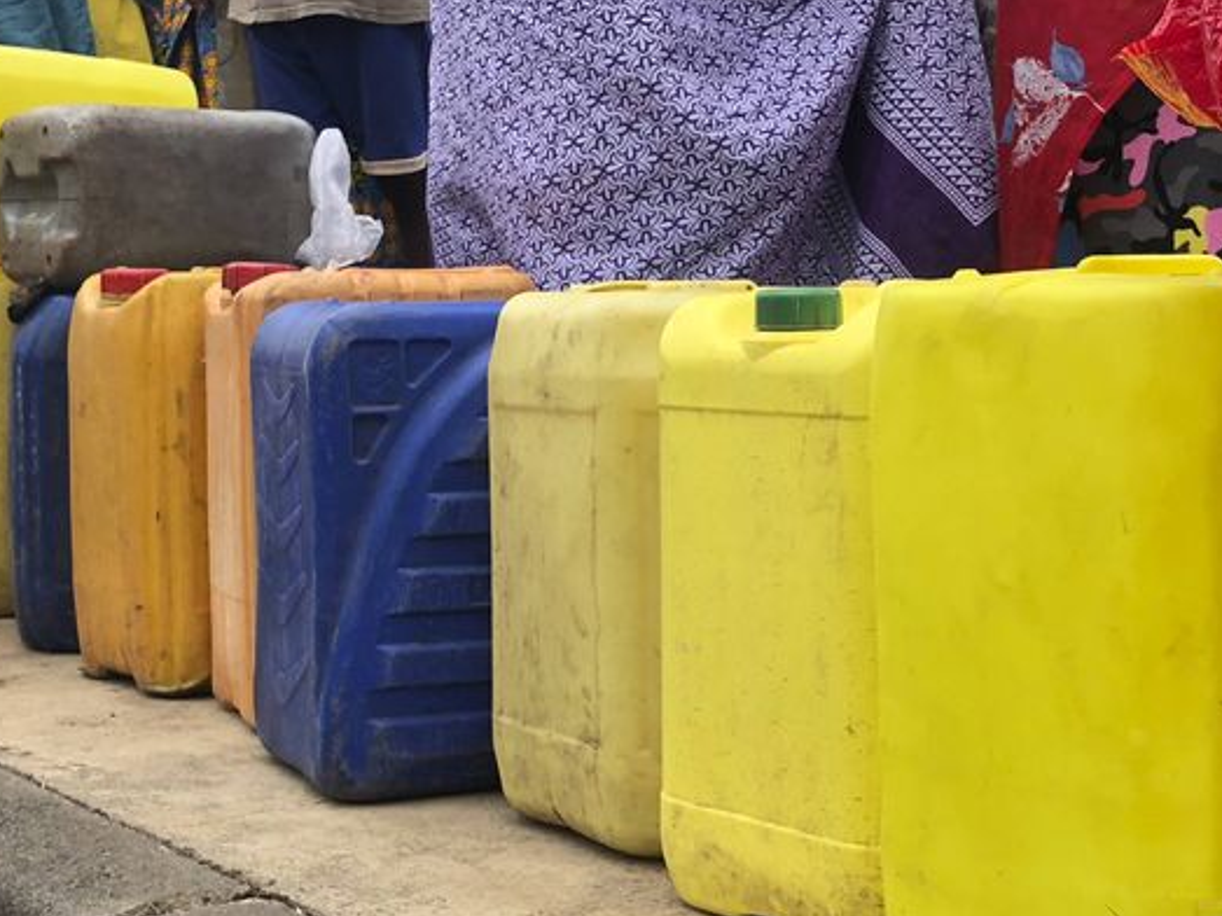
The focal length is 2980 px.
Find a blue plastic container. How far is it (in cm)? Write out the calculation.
Location: (372, 543)
Edge pixels: (372, 302), (377, 795)
Size in the image = sqrt((377 - 372)**2 + (795 - 302)**2) = 493 px
Real size ~ 34.2 cm
Depth = focal length * real size / size in the image = 2980 * 34.2 / 493 = 206.7 cm
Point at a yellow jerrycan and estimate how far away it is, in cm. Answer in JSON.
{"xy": [1157, 606], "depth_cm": 154.7}
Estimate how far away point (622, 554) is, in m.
1.90
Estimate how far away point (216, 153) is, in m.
2.60
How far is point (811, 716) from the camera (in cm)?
173.6
